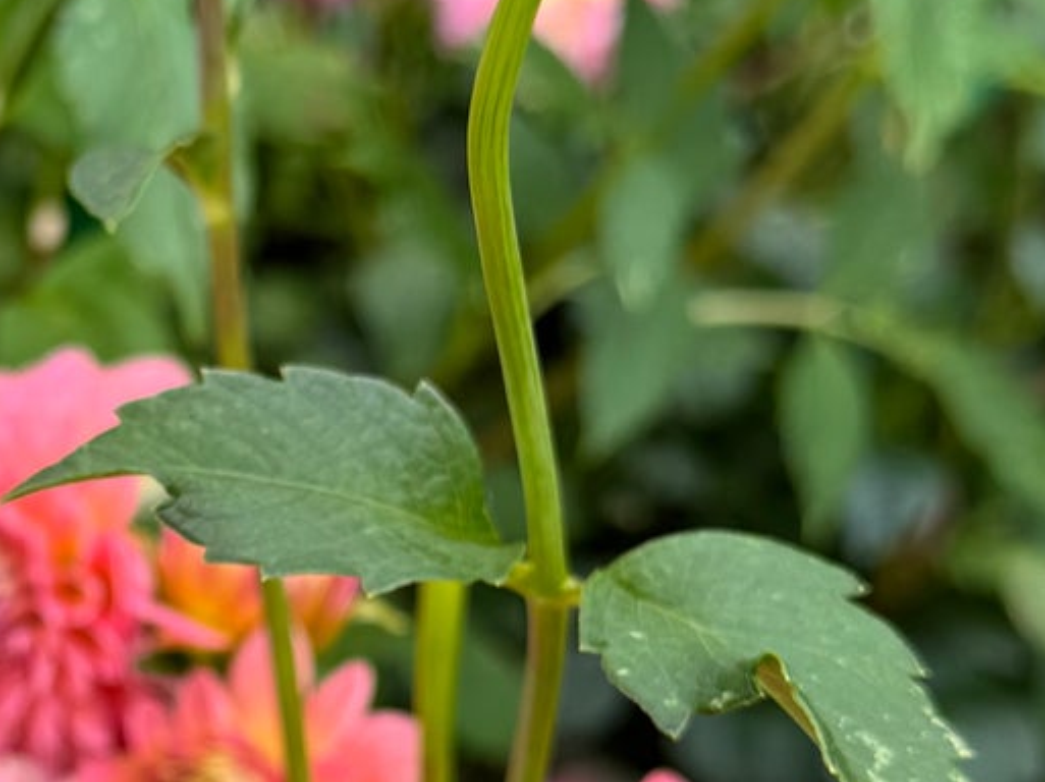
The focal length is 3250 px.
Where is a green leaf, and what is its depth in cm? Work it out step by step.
Pixel: (310, 475)
Opposite edges: (39, 471), (489, 510)
Apparent size = √((489 − 39)² + (510 − 471)²) = 452 px
Physical size ≈ 5.3 cm
Depth = focal length × physical size / apparent size = 3250 × 5.3 / 452 = 38.1 cm
